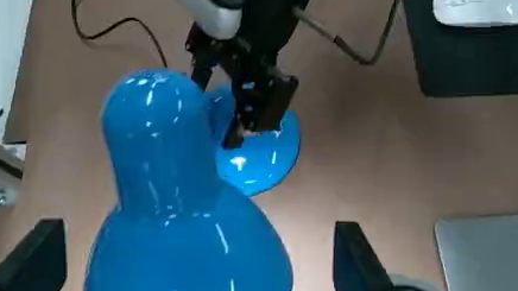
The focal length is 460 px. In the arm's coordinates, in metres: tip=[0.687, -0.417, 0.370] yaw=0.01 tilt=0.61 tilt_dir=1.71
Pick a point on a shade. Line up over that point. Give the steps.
Shade: at (190, 264)
Going straight down, the gripper lands at: (224, 253)
Gap right in the picture ≈ -0.016 m
Gap up in the picture ≈ -0.005 m
Picture right, in the arm's axes = (cos(yaw), sin(yaw)) = (cos(0.01), sin(0.01)) = (1.000, 0.010)
Picture up, in the arm's axes = (-sin(yaw), cos(yaw)) = (-0.010, 1.000)
Move = gap right × picture right + gap up × picture up = -0.016 × (1.000, 0.010) + (-0.005) × (-0.010, 1.000) = (-0.016, -0.005) m
Goal = tip + move = (0.687, -0.417) + (-0.016, -0.005) = (0.671, -0.422) m
Length of the move = √((-0.016)² + (-0.005)²) = 0.017 m
Lined up to begin with (within 0.02 m)? 0.017 < 0.02, so yes
